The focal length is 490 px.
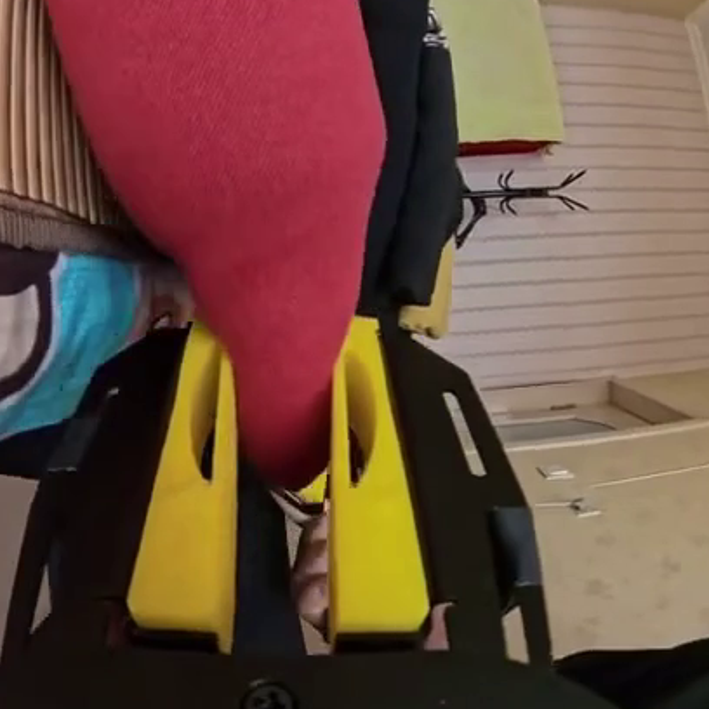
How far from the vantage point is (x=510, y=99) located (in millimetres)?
2315

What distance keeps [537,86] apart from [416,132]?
2.328m

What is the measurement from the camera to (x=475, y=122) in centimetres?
234.5

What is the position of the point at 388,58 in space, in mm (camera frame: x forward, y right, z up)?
(463, 43, 310)

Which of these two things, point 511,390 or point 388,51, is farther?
point 511,390

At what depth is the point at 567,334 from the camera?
114.66 inches

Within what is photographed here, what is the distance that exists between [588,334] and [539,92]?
57.35 inches

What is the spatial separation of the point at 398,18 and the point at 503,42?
2.352m

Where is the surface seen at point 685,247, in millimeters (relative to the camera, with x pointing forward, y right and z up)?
(2806, 2195, 658)

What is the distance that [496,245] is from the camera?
2808mm

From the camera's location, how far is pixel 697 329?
2881mm

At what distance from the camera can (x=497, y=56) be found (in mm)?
2270

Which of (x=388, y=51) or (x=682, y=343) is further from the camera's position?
(x=682, y=343)

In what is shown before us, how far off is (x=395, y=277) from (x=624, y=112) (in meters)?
3.086

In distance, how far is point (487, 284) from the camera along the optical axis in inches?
112.48

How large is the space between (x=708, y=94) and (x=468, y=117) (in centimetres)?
197.4

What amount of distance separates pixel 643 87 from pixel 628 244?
41.85 inches

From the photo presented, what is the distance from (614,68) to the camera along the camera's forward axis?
8.647 feet

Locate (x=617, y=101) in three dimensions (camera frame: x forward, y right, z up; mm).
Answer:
(2670, 1733, 1567)

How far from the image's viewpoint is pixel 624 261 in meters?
2.826
